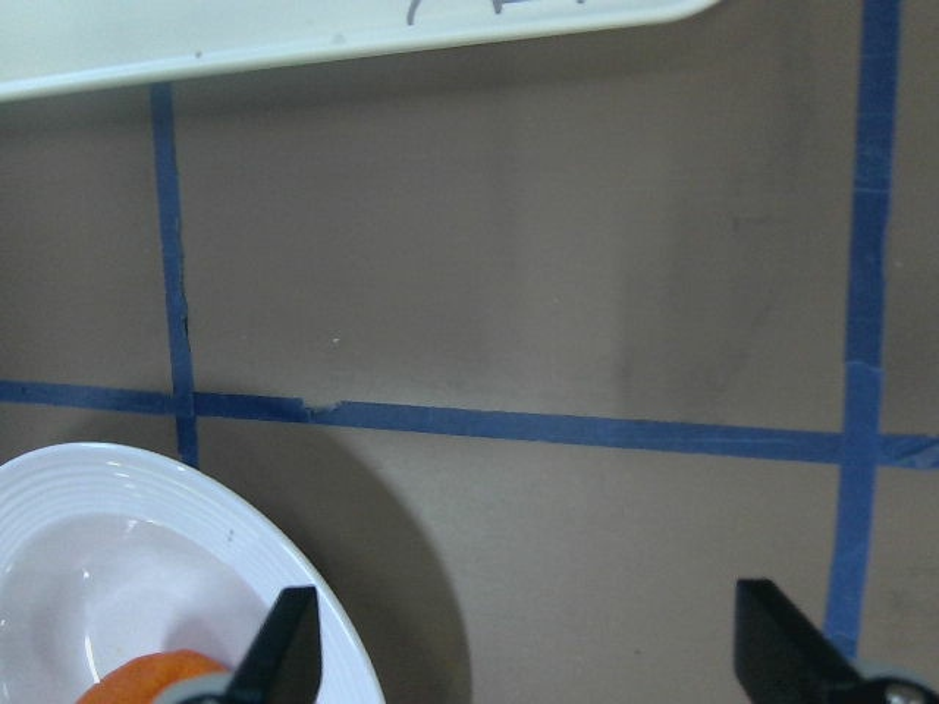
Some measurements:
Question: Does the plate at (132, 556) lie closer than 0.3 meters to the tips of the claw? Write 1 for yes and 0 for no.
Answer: 1

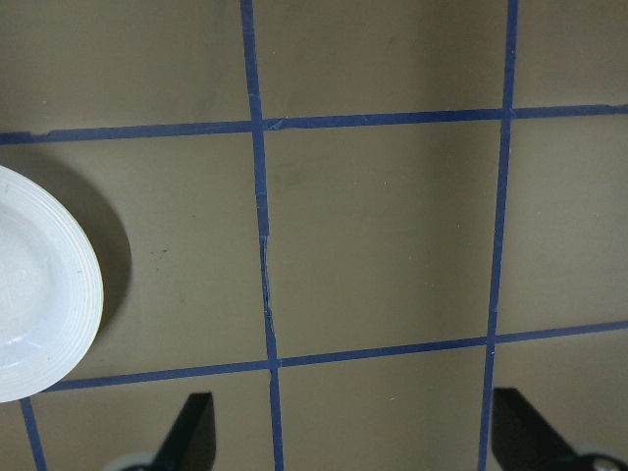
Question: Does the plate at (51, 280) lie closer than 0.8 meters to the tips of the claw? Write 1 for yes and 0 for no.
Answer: 1

